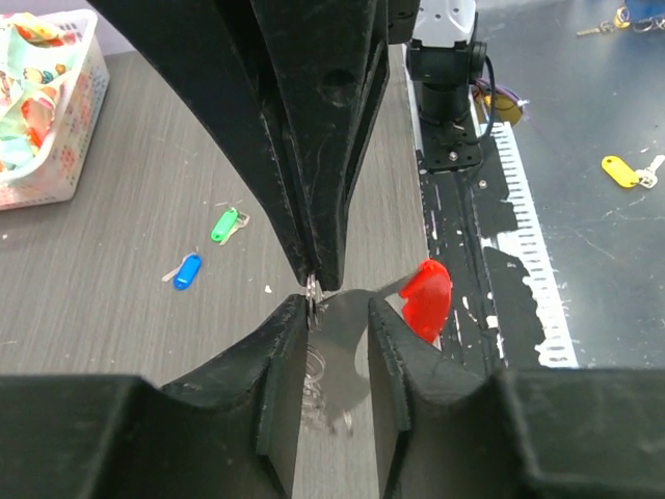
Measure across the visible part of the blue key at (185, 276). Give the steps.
Real size ≈ 4.7 cm
Opposite edges: (178, 289), (197, 256)
Apparent size = √((197 - 178)² + (289 - 256)²) = 38 px
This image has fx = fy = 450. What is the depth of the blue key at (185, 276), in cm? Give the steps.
Depth = focal length × real size / apparent size = 450 × 4.7 / 38 = 55.7 cm
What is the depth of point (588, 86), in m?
0.604
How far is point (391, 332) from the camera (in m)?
0.109
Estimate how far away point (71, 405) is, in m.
0.033
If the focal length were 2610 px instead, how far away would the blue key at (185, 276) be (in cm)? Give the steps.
Depth = focal length × real size / apparent size = 2610 × 4.7 / 38 = 322.8 cm
